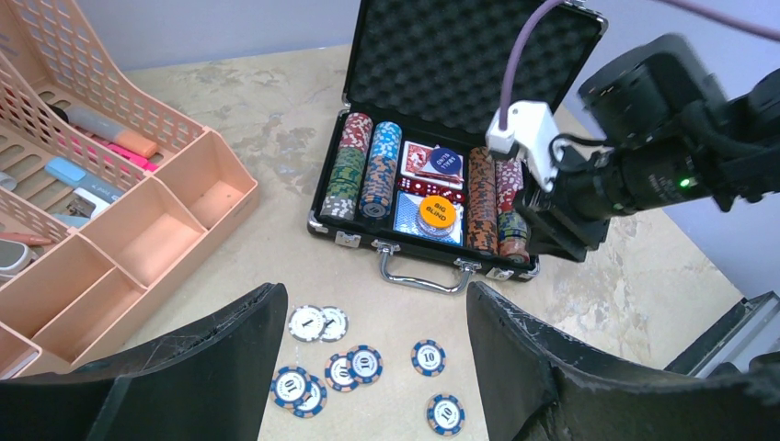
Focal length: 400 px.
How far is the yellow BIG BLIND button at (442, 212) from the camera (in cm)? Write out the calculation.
Physical span ≈ 4.8 cm
Edges: (419, 212), (455, 212)
Span in pixels = 455 − 419 = 36 px
Depth = focal length × physical span ÷ span in pixels = 400 × 4.8 ÷ 36 = 53.3 cm
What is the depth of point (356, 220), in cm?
49.0
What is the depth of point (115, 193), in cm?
43.1
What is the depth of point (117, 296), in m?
0.373
